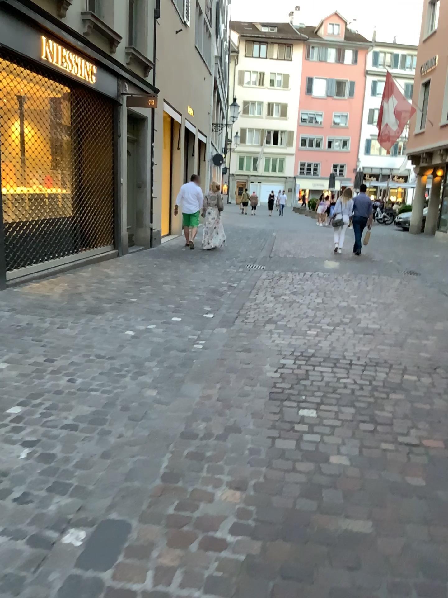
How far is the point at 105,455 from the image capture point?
243 centimetres

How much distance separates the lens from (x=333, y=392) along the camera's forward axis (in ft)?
10.9

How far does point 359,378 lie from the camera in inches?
141

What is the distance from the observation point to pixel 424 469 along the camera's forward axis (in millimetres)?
2400

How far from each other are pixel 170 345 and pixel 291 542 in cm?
250

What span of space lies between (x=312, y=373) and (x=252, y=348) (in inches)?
28.5

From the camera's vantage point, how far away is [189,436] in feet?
8.75

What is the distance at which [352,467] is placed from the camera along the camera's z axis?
2.40 m

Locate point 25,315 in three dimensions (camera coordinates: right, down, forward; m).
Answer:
(-1.82, 0.21, 4.57)

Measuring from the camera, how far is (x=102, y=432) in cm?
266

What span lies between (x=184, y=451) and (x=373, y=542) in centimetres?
101

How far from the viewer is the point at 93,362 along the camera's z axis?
12.0 ft

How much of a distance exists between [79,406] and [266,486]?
50.6 inches

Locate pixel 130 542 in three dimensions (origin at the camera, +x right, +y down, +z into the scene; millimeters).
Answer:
(-342, 922, 1836)

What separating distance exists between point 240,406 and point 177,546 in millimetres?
1300

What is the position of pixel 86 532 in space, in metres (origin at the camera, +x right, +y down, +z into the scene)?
(-0.52, 0.91, 1.88)

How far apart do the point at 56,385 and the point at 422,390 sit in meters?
2.44

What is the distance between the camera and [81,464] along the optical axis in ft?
7.66
